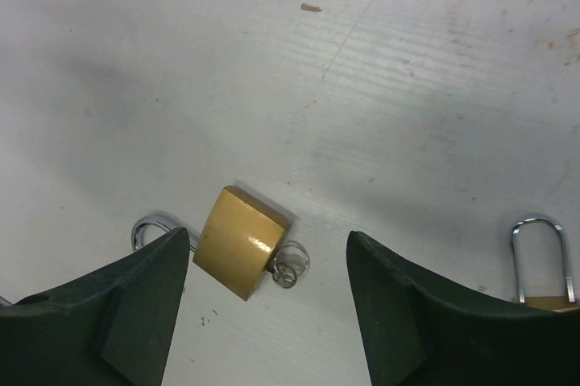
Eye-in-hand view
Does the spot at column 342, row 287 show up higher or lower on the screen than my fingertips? lower
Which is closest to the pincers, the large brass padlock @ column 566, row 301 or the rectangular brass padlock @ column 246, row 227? rectangular brass padlock
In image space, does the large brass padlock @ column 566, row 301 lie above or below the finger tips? below
